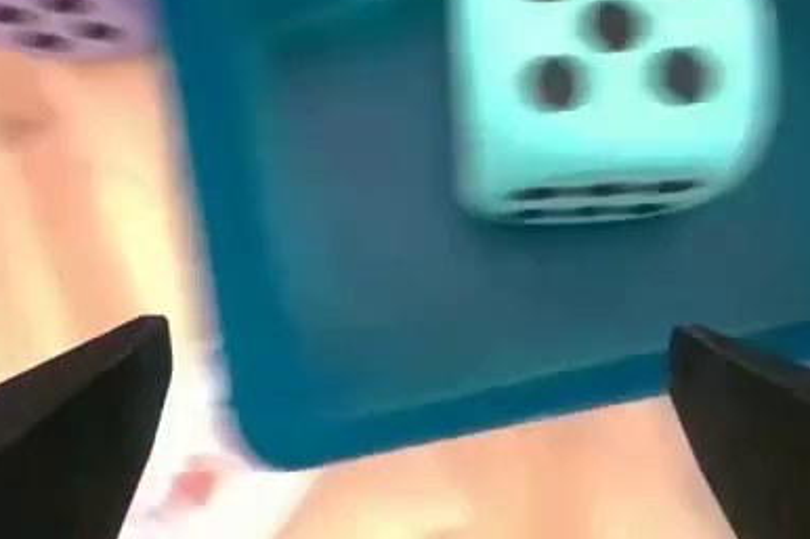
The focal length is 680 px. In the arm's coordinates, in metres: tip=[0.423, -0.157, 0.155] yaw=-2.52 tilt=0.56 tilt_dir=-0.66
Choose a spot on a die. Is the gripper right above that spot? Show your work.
Die: pixel (607, 61)
Going straight down, the gripper lands at: (455, 349)
Offset right in the image ≈ 0.045 m
Offset up in the image ≈ 0.076 m
Image right, in the arm's axes = (cos(yaw), sin(yaw)) = (cos(-2.52), sin(-2.52)) = (-0.813, -0.582)
Image up, in the arm's axes = (-sin(yaw), cos(yaw)) = (0.582, -0.813)
Move = offset right × image right + offset up × image up = 0.045 × (-0.813, -0.582) + 0.076 × (0.582, -0.813) = (0.008, -0.088) m
New position = tip + move = (0.423, -0.157) + (0.008, -0.088) = (0.431, -0.245) m
Distance to move = √(0.008² + (-0.088)²) = 0.088 m
Lined up (within 0.02 m)? 0.088 ≥ 0.02, so no
